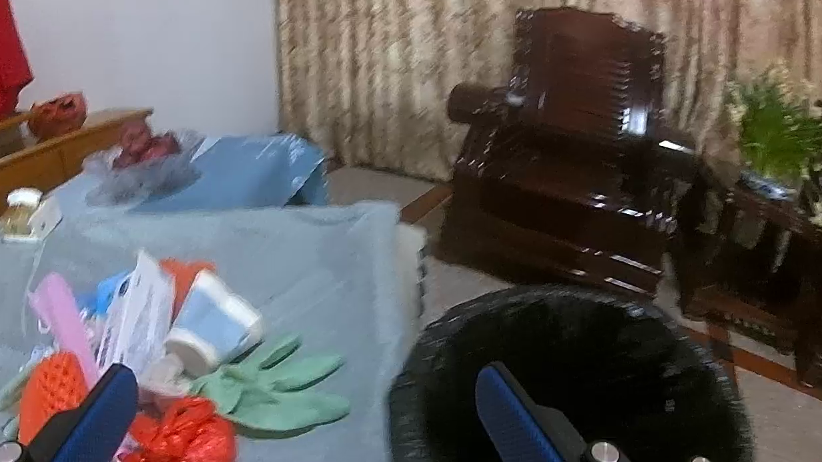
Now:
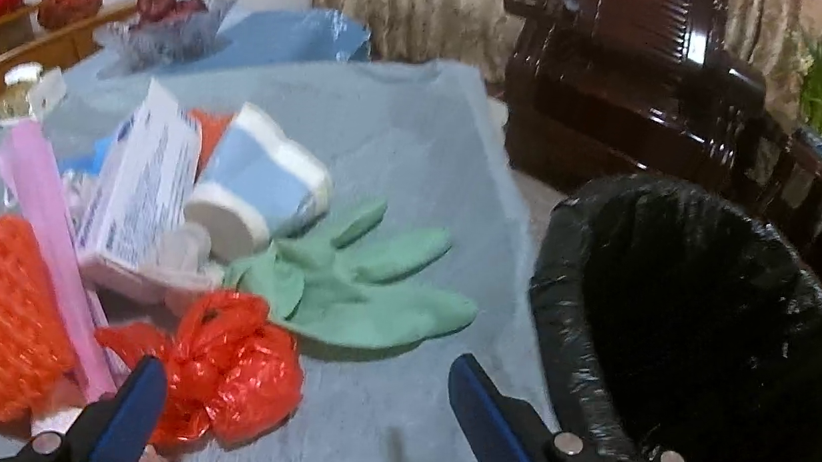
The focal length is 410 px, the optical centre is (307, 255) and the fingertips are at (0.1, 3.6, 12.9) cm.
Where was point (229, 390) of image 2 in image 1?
[192, 451]
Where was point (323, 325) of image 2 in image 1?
[252, 417]
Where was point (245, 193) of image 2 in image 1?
[204, 334]
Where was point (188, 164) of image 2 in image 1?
[166, 310]
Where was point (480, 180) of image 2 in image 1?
[369, 313]
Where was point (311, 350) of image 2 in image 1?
[244, 432]
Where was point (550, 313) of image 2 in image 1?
[398, 405]
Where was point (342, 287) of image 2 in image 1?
[263, 394]
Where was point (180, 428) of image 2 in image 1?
out of view
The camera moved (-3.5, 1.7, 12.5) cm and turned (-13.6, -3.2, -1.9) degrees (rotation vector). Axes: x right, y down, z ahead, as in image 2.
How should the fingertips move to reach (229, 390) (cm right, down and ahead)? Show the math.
In image 1: (192, 451)
Lens distortion: too large to triangulate
Estimated depth ≈ 14.8 cm
Right of the camera ≈ -3.0 cm
Down from the camera ≈ 5.2 cm
From the fingertips = (right, down, depth) − fingertips = (-3.0, 5.2, 14.8) − (0.1, 3.6, 12.9) = (-3.1, 1.6, 1.9) cm
Between the fingers? no
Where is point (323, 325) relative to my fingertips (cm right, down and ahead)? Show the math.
In image 1: (252, 417)
Lens distortion: too large to triangulate
Estimated depth ≈ 18.9 cm
Right of the camera = (x − centre x) × depth ÷ focal length = (323 − 307) × 18.9 ÷ 410 = 0.7 cm
Down from the camera = (y − centre y) × depth ÷ focal length = (325 − 255) × 18.9 ÷ 410 = 3.2 cm
From the fingertips = (right, down, depth) − fingertips = (0.7, 3.2, 18.9) − (0.1, 3.6, 12.9) = (0.6, -0.4, 6.0) cm
Between the fingers? no
